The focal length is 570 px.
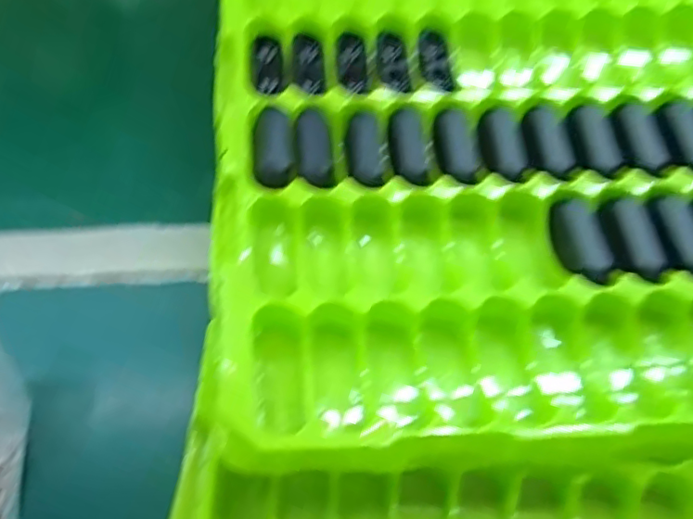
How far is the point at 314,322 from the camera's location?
1.028 feet

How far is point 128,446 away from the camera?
0.352 meters

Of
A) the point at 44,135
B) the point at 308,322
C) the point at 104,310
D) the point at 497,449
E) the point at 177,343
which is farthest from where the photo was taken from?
the point at 44,135

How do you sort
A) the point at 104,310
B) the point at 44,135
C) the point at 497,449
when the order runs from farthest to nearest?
the point at 44,135 > the point at 104,310 > the point at 497,449

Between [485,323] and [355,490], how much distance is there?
0.115m

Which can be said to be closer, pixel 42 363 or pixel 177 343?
pixel 42 363

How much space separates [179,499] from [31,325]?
0.130m

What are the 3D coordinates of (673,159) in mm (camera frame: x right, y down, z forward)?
(211, -65, 386)

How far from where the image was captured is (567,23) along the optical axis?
0.433 m

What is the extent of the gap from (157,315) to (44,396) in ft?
0.297

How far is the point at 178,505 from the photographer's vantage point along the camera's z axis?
28.9 cm

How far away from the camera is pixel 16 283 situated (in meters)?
0.356

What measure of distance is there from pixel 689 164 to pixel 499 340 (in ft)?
0.599

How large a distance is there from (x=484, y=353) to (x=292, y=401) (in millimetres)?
109

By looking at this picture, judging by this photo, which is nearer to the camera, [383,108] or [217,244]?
[217,244]

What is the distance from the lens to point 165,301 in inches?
15.28

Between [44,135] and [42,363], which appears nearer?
[42,363]

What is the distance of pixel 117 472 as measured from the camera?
1.137ft

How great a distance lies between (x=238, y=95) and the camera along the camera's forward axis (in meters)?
0.382

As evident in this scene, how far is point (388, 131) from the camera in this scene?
37.8cm

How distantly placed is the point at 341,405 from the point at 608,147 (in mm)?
241

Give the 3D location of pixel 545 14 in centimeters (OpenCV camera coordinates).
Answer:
(14.6, -18.1, 43.1)

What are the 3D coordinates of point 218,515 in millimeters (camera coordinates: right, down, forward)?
(-64, 128, 279)
